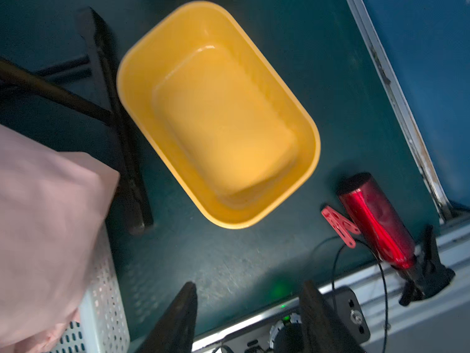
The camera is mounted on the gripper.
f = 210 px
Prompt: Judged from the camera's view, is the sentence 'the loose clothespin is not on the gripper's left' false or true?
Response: True

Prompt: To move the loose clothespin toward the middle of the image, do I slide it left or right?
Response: Left

